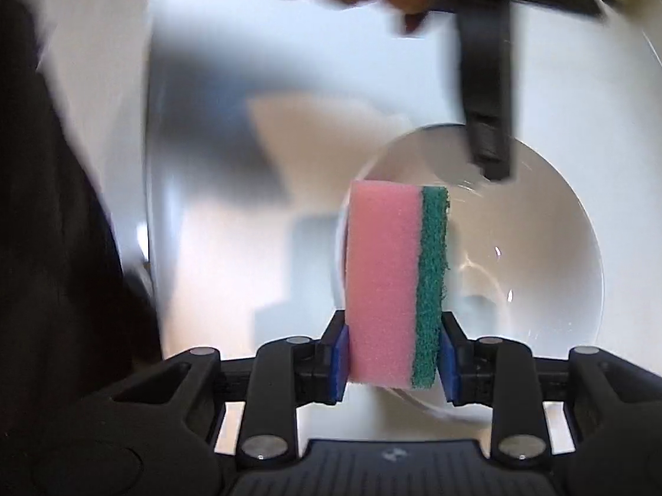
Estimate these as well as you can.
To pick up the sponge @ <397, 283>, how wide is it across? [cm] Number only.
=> 2.8
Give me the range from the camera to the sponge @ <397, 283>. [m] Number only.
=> 0.126
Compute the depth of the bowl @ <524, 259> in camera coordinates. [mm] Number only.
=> 295
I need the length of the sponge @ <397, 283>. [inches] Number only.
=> 2.4
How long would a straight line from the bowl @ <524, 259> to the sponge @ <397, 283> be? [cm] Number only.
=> 19.2
